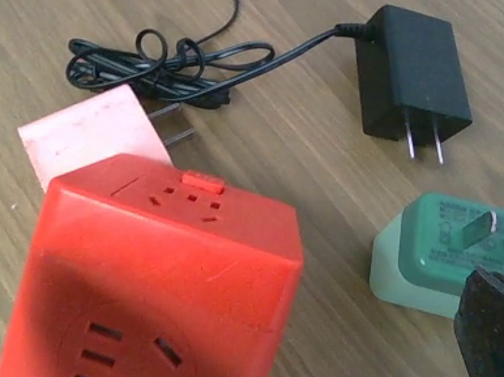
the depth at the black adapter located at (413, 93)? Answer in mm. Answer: Somewhere near 189 mm.
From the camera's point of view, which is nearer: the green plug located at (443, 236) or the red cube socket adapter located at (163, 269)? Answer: The red cube socket adapter is in front.
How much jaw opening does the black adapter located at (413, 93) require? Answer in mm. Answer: I'd put it at 39 mm.
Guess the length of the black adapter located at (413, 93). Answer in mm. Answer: It measures roughly 56 mm.
